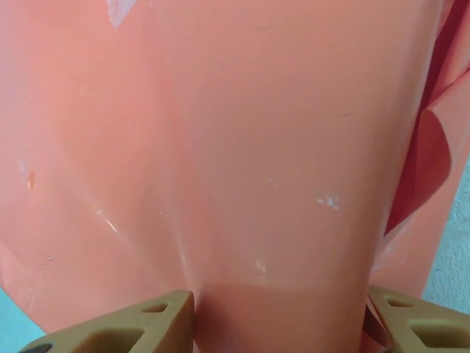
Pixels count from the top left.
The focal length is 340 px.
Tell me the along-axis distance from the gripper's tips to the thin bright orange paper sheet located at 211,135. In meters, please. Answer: 0.016m more.
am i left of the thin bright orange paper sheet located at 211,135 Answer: no
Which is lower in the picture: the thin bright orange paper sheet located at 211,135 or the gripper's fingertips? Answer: In the picture, the gripper's fingertips appear lower than the thin bright orange paper sheet located at 211,135.
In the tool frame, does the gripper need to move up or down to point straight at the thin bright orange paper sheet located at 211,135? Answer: Go up.
